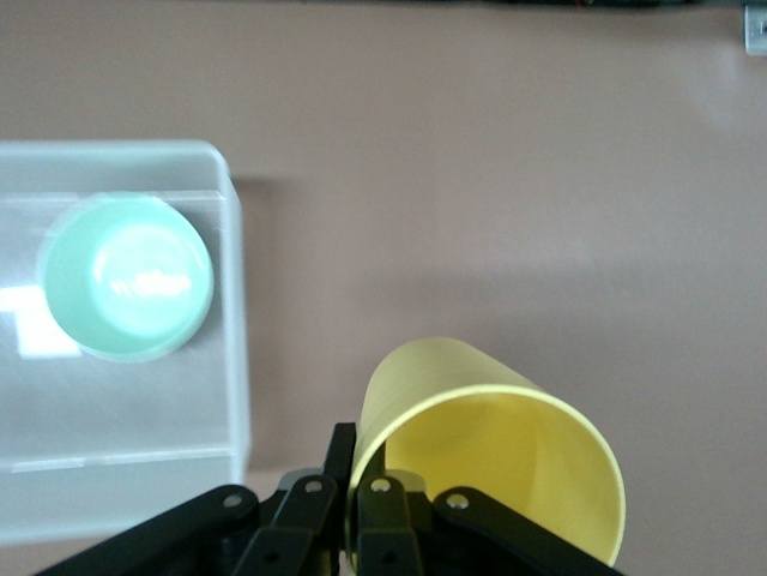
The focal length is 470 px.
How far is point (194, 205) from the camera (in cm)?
37.5
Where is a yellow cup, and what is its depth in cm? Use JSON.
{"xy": [459, 420], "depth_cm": 21.2}
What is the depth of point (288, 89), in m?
0.39
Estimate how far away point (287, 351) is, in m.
0.38
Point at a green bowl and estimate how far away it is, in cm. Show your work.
Position in the image: (126, 269)
Endpoints: (126, 193), (126, 360)
Size in the image = 360 - 193 = 167 px
True size ≈ 12.5 cm
Distance from the camera = focal length · true size / size in the image = 470 · 12.5 / 167 = 35.2 cm
